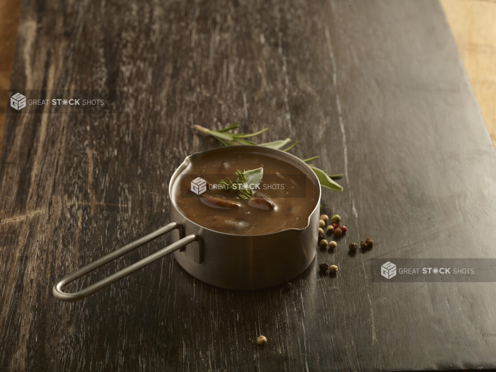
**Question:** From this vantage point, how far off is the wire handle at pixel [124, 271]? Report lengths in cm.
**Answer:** 42.7 cm.

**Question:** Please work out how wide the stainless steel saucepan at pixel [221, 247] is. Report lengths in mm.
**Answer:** 81 mm.

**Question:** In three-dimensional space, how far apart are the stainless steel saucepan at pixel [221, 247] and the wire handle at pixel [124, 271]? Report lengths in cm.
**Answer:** 5.9 cm.

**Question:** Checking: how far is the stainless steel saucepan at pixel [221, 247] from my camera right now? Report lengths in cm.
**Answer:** 45.7 cm.

